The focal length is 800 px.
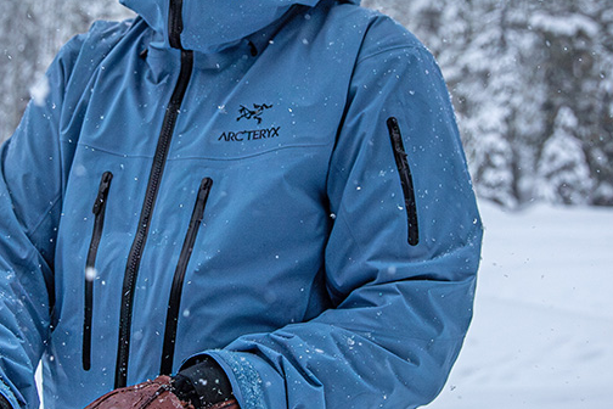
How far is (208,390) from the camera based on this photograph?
1303 mm

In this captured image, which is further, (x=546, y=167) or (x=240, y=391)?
(x=546, y=167)

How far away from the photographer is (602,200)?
23660 mm

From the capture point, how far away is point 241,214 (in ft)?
5.12

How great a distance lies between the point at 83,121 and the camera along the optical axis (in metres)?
1.87

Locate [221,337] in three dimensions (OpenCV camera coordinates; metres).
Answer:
(-0.17, 0.26, 1.57)

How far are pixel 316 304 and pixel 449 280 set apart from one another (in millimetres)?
283

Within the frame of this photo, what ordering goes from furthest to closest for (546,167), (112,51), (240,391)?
1. (546,167)
2. (112,51)
3. (240,391)

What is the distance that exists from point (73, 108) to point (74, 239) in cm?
35

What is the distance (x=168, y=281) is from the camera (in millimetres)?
1576

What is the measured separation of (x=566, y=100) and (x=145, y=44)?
72.5ft

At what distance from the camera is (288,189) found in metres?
1.58

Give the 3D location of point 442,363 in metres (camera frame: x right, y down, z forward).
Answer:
(0.25, 0.29, 1.53)

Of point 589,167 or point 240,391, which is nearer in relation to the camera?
point 240,391

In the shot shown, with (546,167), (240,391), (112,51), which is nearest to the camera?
(240,391)

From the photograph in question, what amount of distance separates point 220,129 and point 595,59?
75.1 ft

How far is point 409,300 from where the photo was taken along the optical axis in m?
1.46

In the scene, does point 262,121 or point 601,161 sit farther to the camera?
point 601,161

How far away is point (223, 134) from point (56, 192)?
489 millimetres

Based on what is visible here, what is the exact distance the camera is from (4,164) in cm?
194

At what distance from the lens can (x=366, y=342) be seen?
142 centimetres

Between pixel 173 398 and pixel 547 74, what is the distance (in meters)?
22.7

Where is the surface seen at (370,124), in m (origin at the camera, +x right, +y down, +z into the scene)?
(0.12, -0.16, 1.56)
